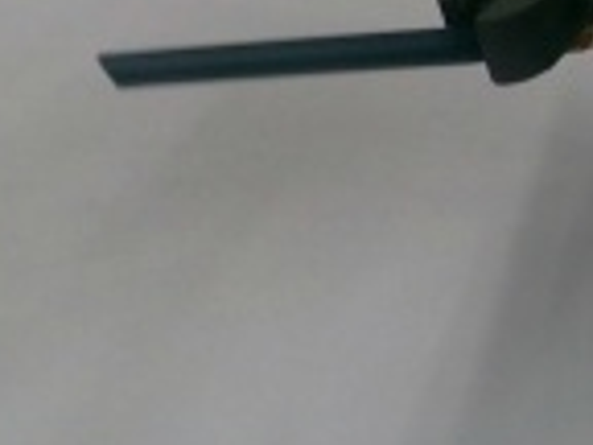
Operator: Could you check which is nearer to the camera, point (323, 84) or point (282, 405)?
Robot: Point (282, 405).
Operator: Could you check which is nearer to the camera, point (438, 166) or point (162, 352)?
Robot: Point (162, 352).
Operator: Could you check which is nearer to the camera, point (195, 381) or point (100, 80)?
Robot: Point (195, 381).
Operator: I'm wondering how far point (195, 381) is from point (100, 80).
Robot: 13.9cm.
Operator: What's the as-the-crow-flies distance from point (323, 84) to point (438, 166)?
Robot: 6.0cm.
